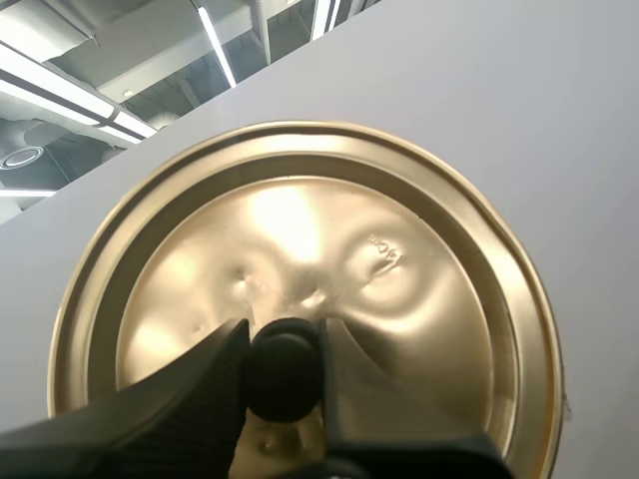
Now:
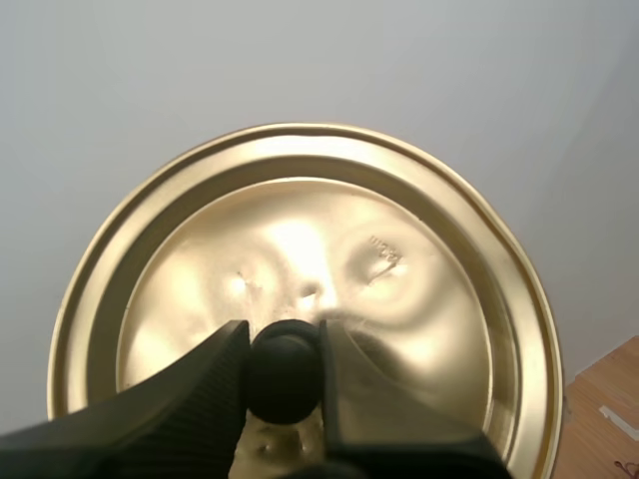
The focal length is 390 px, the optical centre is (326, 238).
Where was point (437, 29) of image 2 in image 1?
[518, 170]
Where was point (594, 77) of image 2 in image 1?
out of view
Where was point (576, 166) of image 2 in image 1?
out of view
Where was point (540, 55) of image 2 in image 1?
[627, 185]
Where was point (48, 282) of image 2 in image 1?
hidden
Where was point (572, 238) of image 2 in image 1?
out of view
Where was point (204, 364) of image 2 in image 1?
on the gripper
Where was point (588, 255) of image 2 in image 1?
out of view
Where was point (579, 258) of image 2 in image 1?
out of view
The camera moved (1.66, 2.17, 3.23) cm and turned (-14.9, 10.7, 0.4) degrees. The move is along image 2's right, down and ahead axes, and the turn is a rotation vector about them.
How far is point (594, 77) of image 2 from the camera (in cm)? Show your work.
Match in image 1: out of view, so can't triangulate
Estimated depth ≈ 42.2 cm
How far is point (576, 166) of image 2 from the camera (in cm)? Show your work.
Match in image 1: out of view, so can't triangulate
Estimated depth ≈ 46.1 cm
